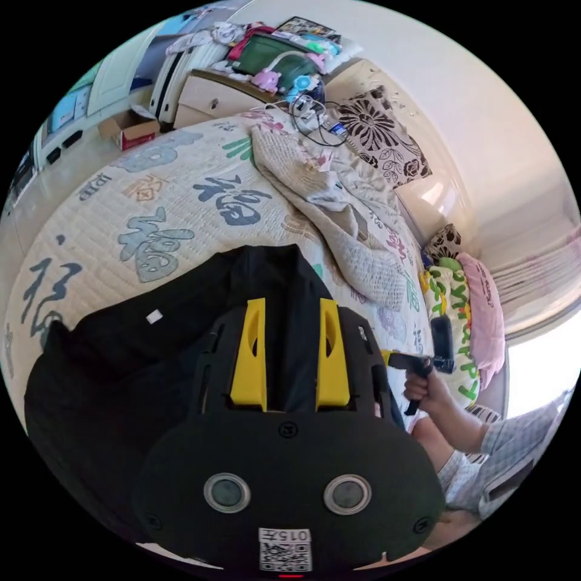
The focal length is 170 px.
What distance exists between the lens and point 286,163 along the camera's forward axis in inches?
10.48

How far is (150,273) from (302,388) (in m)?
0.193

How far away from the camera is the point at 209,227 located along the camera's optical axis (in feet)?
0.560

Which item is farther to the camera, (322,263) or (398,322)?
(398,322)

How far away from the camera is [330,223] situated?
0.246 m

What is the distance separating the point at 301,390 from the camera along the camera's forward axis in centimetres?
16.9

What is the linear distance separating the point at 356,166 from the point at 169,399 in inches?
30.87

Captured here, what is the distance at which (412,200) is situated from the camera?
2.942 feet

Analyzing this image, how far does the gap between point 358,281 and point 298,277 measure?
0.139m

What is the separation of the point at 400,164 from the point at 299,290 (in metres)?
0.921

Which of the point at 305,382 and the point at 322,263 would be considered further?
the point at 322,263

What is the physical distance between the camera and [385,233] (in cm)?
53.6

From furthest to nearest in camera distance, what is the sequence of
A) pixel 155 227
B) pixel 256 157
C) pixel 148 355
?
1. pixel 256 157
2. pixel 155 227
3. pixel 148 355

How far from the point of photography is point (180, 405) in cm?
10.0

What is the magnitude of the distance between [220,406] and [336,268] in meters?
0.271

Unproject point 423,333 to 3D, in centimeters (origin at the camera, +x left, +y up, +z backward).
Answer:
(-48.9, -14.1, -51.6)

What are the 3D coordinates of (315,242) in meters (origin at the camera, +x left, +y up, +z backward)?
(-0.034, 0.081, -0.251)

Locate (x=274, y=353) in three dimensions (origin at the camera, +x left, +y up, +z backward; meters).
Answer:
(0.019, -0.057, -0.164)

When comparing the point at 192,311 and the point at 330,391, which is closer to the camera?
the point at 330,391

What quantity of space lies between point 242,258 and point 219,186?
0.126 m

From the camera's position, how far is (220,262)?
0.538 feet

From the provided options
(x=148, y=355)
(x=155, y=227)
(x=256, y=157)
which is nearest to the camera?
(x=148, y=355)

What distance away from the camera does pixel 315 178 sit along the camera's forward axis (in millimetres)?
255
